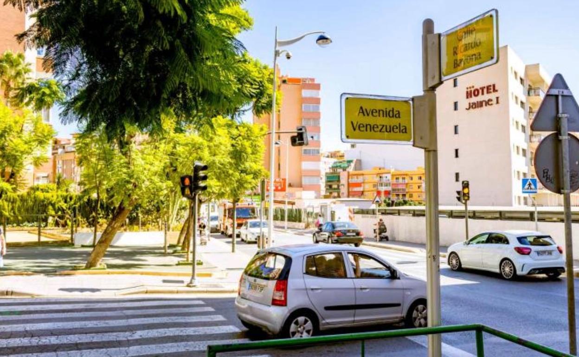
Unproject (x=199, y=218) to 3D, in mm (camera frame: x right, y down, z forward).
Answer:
(-5233, 2300, 27969)

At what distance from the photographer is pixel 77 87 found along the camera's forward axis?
388cm

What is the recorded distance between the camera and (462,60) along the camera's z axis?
12.1 feet

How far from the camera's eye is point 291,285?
7.53m

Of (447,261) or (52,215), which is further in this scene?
(52,215)

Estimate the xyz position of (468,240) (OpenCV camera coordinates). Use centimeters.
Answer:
(629, 218, 1695)

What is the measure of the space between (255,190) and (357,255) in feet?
78.4

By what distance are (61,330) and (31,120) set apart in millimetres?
19182

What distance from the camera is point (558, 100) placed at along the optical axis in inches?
184

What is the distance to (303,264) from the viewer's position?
7.81 m

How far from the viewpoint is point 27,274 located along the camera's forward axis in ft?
48.6

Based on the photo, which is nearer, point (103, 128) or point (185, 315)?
point (103, 128)

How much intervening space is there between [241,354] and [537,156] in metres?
4.50

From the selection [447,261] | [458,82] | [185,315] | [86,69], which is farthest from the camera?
[458,82]

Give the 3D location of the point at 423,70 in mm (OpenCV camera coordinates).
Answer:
(1117, -897, 4012)

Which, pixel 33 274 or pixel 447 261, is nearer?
pixel 33 274

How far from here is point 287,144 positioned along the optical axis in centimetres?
7856

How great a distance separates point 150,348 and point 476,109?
52.1 m

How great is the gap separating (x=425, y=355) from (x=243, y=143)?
16.7 meters

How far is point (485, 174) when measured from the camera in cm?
5184

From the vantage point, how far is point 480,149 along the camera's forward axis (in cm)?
5262

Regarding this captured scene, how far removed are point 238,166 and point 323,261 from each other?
49.8 ft

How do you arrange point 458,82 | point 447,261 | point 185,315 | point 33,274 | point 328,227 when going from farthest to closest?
1. point 458,82
2. point 328,227
3. point 447,261
4. point 33,274
5. point 185,315
